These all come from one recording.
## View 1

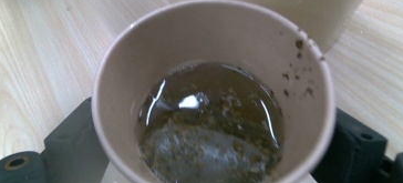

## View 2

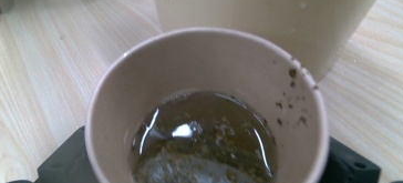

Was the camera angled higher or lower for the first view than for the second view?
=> lower
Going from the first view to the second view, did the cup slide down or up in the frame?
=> down
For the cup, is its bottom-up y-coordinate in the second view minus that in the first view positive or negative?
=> negative
